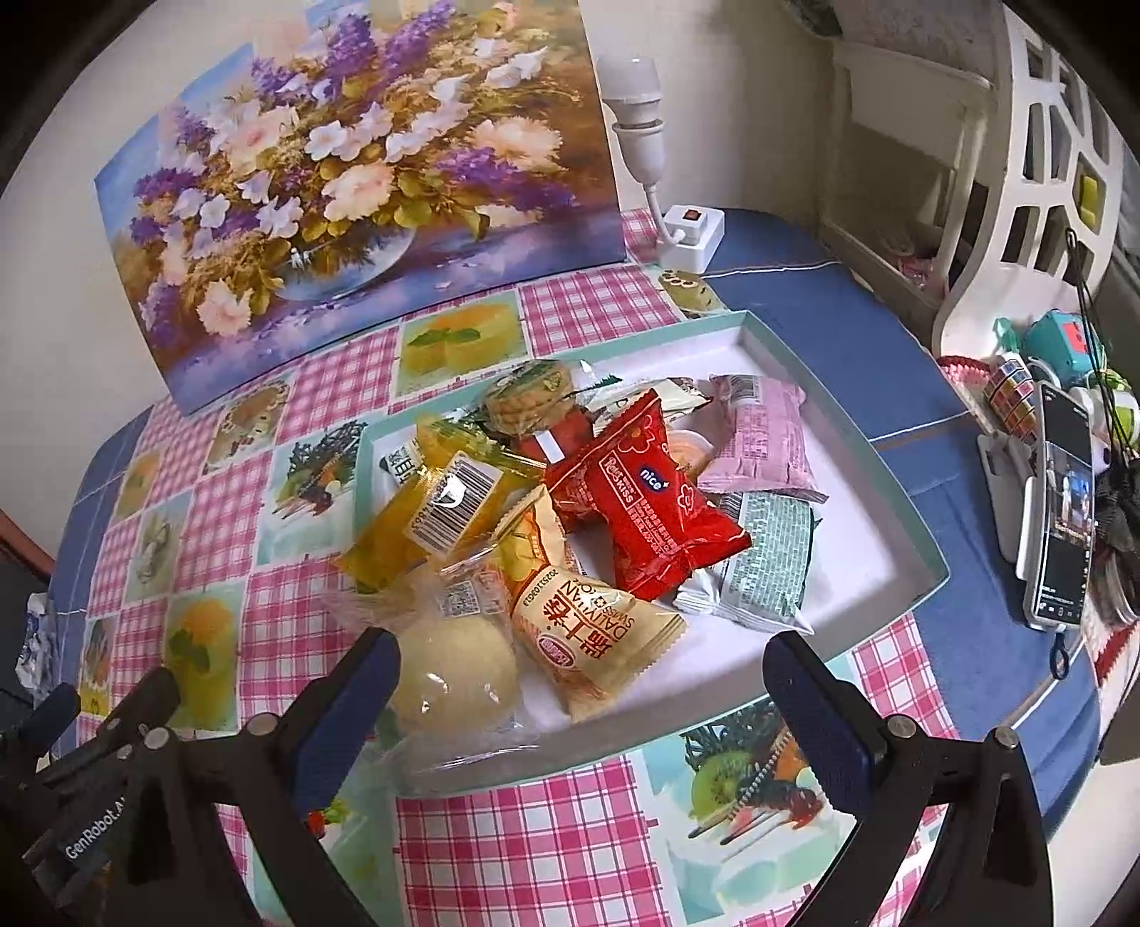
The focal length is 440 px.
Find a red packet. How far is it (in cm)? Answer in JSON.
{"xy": [667, 533], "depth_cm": 17.4}
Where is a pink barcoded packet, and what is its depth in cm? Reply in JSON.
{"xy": [762, 455], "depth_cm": 19.9}
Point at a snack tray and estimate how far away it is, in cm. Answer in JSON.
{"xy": [876, 558], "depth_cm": 20.3}
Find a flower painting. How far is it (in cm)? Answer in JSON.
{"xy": [374, 162], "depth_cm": 28.0}
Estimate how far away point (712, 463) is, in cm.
21.0
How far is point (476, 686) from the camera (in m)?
0.163
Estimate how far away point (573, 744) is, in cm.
18.0
